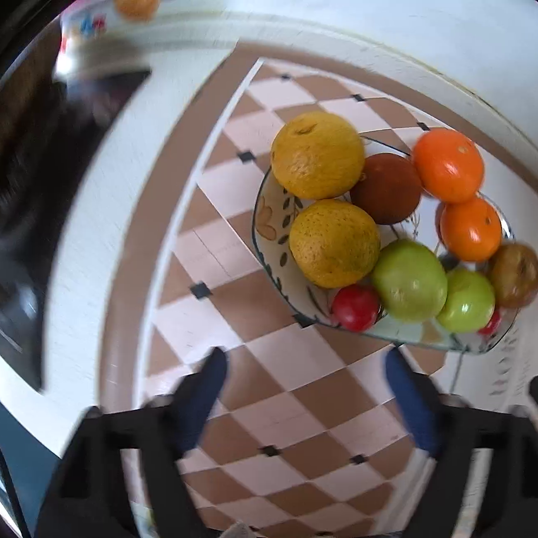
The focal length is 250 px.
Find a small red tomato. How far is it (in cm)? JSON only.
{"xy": [354, 307], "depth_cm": 16.5}
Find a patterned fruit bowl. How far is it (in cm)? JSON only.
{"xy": [276, 208], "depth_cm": 18.5}
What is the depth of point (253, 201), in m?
0.203
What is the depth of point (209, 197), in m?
0.197
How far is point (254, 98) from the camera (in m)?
0.212
